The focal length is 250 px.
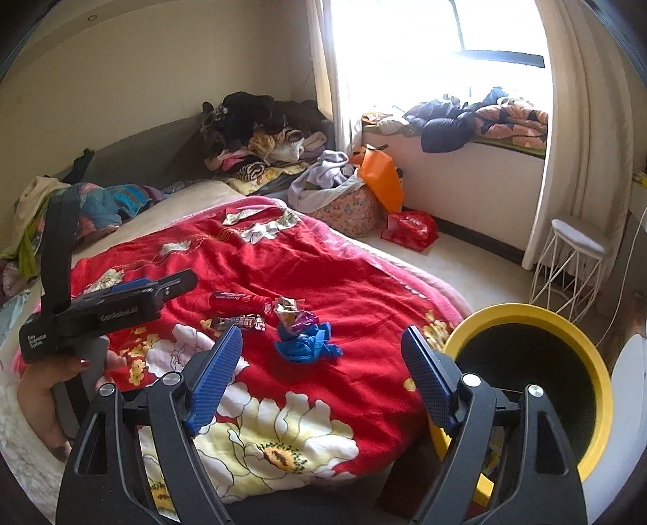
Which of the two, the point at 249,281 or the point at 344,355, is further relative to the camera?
the point at 249,281

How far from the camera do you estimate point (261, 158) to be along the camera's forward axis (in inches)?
65.57

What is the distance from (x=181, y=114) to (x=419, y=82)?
2.133 metres

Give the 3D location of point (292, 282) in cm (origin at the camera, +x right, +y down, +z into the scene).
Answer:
(-4.7, 2.7, 40.2)

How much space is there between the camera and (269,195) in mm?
1688

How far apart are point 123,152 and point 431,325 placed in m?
2.424

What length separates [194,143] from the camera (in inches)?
69.77

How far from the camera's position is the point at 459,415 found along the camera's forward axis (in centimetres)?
6.3

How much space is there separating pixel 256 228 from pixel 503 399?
1.924 feet

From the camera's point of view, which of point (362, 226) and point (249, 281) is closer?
point (249, 281)

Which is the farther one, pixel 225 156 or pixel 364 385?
pixel 225 156

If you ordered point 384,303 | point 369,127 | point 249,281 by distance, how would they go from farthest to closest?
point 369,127, point 249,281, point 384,303

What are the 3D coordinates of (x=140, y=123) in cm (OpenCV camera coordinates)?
(-166.3, -129.6, 152.4)

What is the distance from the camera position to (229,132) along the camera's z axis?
1496mm

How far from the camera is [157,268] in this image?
48.3 centimetres

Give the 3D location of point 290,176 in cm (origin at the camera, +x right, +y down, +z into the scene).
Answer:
(-23.3, -65.1, 172.3)

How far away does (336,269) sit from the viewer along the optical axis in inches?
15.66

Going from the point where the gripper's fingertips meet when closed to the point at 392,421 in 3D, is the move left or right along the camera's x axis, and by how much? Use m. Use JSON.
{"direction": "right", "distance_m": 0.071}

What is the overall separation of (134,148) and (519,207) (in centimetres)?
284.0

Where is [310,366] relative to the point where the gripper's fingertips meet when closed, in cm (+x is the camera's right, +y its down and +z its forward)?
(-1.4, 7.4, 12.8)

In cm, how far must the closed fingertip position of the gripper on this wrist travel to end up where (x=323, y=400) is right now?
13.8

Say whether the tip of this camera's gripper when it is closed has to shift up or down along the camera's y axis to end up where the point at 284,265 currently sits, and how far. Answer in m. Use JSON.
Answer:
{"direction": "up", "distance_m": 0.037}

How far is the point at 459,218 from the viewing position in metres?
1.412

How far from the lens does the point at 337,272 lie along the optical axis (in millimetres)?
396

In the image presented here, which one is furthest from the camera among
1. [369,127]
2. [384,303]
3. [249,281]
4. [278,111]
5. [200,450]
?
[369,127]

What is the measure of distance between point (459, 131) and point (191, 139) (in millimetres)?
2056

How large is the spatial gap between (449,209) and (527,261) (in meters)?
0.675
